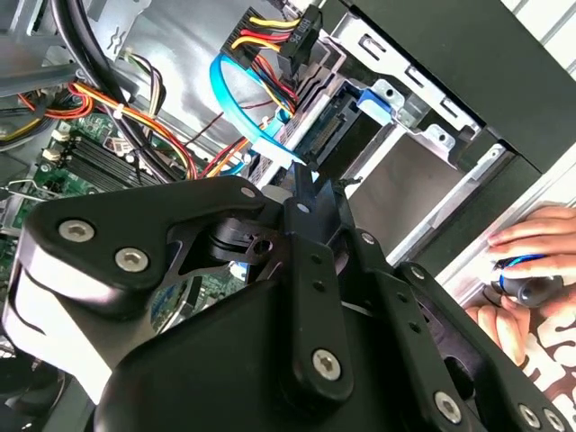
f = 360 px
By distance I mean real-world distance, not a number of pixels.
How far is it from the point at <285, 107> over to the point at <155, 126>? around 8.5 cm
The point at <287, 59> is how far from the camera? around 13.1 cm
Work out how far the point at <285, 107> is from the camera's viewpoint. around 21.6 cm
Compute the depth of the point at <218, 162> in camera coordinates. around 26.7 cm
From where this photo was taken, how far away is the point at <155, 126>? around 22.7 cm
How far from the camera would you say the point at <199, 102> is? around 31.5 cm
